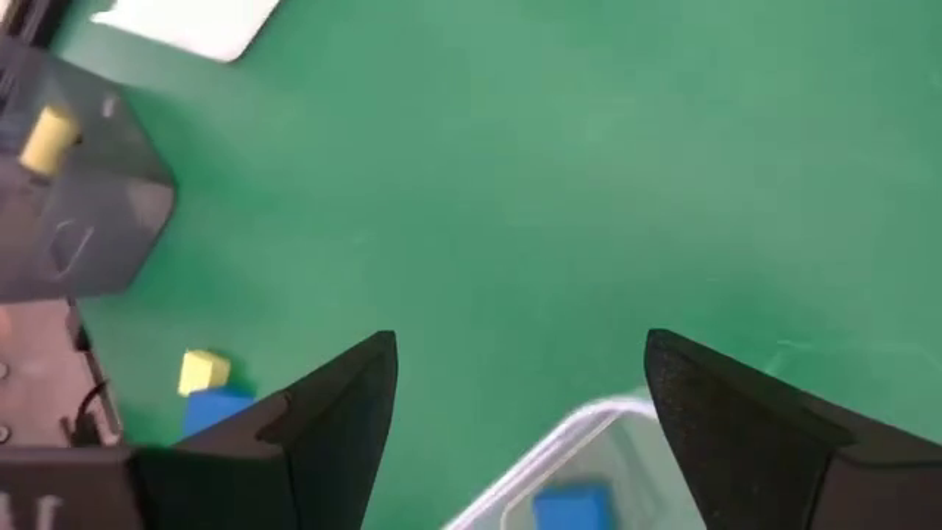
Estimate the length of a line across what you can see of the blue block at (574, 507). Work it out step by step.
Real size ≈ 3.4 cm
Endpoints: (533, 507), (610, 507)
Size in the image = 610 - 533 = 77 px
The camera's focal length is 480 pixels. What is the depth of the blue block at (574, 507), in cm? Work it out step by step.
Distance from the camera = focal length × real size / size in the image = 480 × 3.4 / 77 = 21.2 cm
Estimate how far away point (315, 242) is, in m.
0.309
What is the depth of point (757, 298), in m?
0.194
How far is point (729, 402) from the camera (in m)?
0.076
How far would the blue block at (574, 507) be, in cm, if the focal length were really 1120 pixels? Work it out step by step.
Distance from the camera = focal length × real size / size in the image = 1120 × 3.4 / 77 = 49.5 cm
